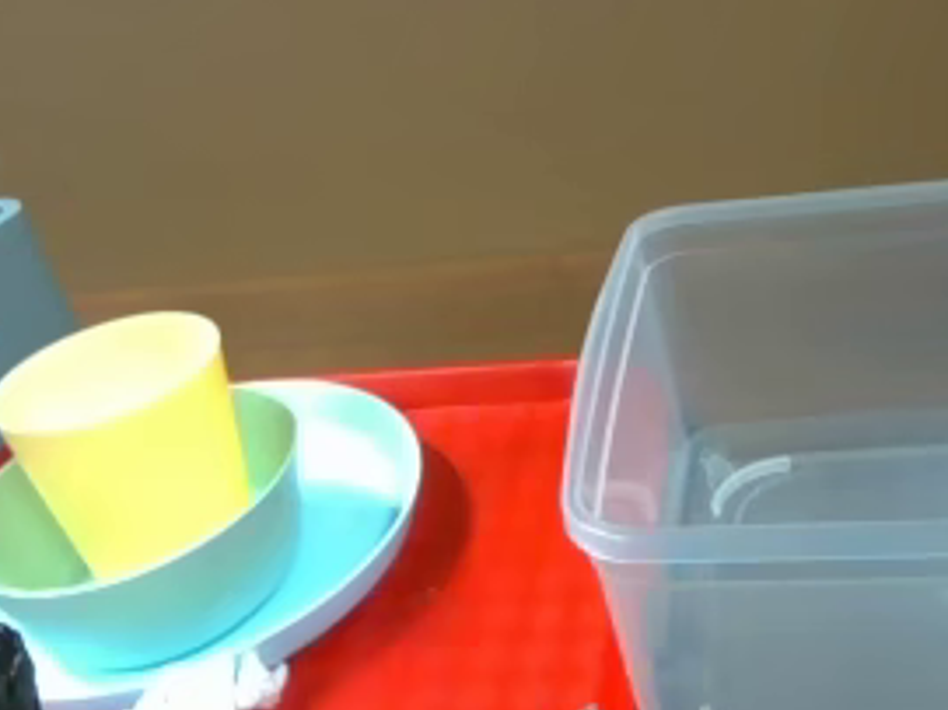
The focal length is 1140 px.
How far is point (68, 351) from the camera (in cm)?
39.3
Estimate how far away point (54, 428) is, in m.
0.35
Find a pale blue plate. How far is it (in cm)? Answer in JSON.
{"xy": [355, 438], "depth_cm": 44.7}
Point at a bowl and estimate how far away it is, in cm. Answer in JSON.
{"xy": [127, 620], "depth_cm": 34.7}
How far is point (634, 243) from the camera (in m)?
0.38
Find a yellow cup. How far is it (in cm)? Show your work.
Position in the image: (113, 407)
Edges: (36, 488), (230, 391)
Size in the image = √((230 − 36)² + (488 − 391)²) = 217 px
Physical size ≈ 6.6 cm
Depth = focal length × physical size ÷ size in the image = 1140 × 6.6 ÷ 217 = 34.7 cm
